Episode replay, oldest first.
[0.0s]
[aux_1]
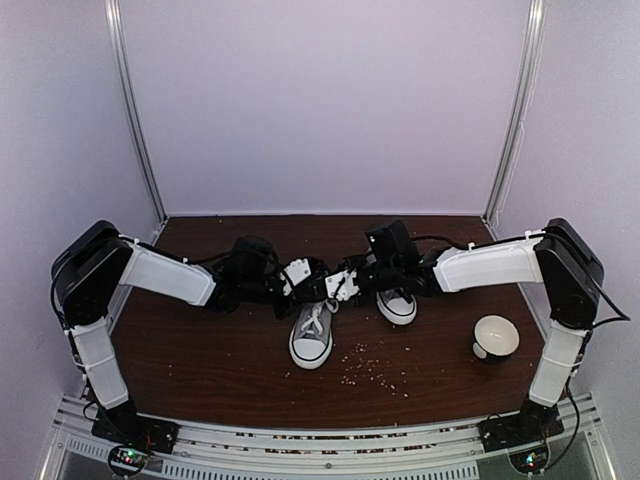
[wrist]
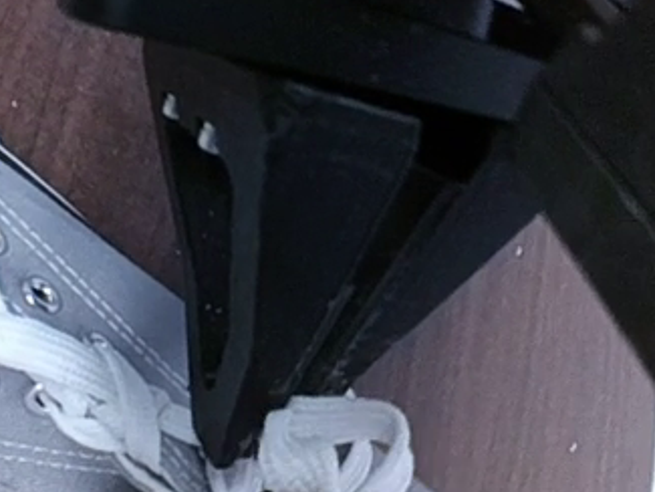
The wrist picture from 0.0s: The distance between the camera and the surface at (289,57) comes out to 7 cm.
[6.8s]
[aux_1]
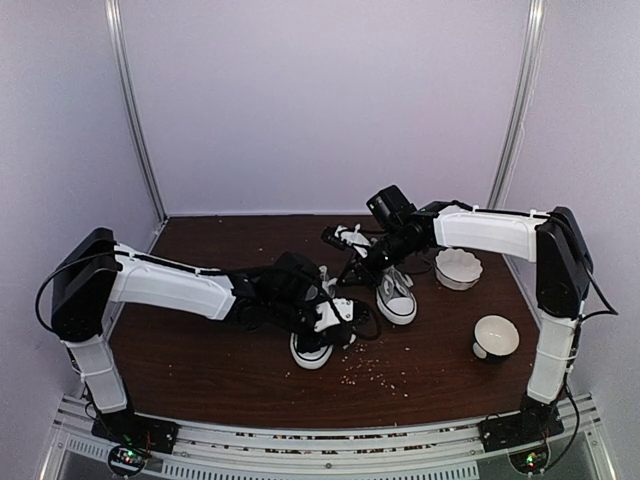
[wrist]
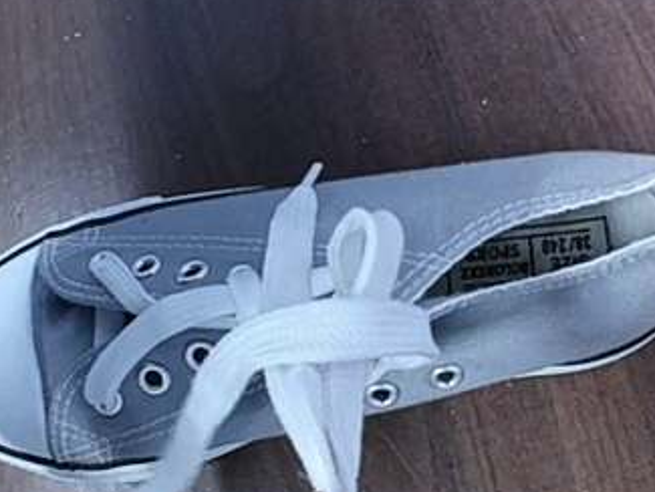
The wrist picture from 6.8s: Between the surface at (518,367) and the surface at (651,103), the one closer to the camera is the surface at (518,367).
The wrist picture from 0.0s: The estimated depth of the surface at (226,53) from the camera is 7 cm.
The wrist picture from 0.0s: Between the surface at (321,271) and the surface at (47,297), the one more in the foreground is the surface at (321,271).
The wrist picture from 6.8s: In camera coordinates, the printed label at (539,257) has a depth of 17 cm.
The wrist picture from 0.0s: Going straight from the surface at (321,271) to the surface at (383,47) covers 3 cm.
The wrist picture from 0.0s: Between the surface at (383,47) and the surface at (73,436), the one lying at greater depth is the surface at (73,436).
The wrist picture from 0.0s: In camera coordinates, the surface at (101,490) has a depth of 14 cm.
